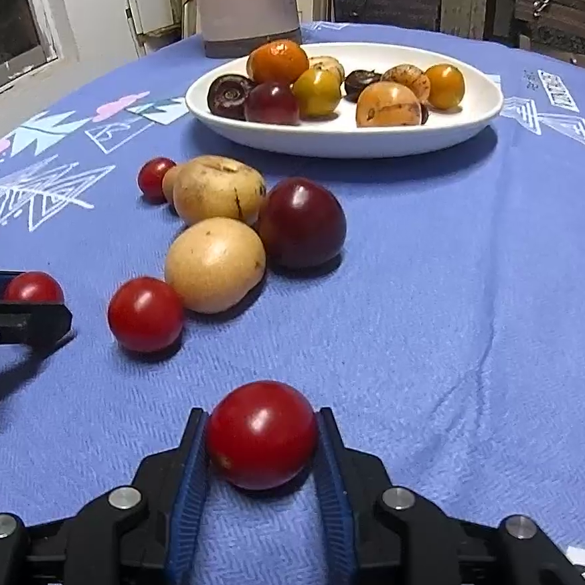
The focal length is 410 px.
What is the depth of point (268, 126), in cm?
22.1
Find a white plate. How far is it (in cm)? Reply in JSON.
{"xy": [334, 136], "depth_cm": 21.2}
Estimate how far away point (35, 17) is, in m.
1.03
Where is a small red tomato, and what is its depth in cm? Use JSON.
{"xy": [264, 427], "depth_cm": 10.3}
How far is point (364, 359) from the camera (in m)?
0.15
